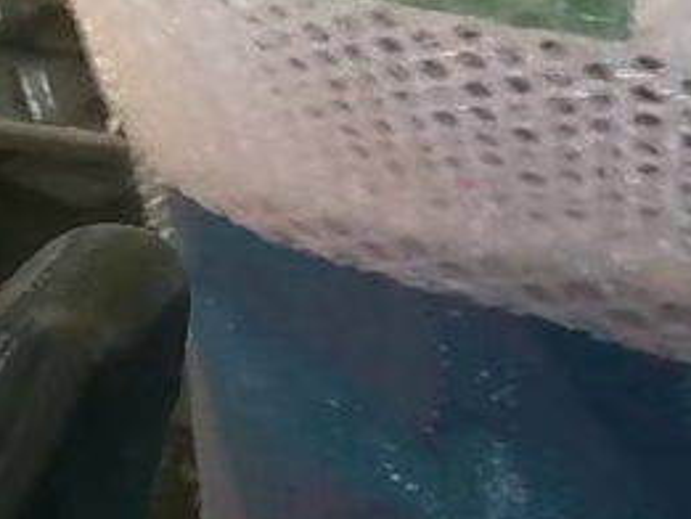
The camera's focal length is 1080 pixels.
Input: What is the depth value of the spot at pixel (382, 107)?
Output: Roughly 7.2 inches.
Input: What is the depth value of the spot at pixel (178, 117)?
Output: Roughly 8.6 inches.
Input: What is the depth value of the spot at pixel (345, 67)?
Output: Roughly 7.1 inches.
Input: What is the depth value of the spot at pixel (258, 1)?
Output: Roughly 7.1 inches.
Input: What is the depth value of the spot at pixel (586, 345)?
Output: Roughly 8.1 inches.
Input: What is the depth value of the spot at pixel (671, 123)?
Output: Roughly 6.2 inches.
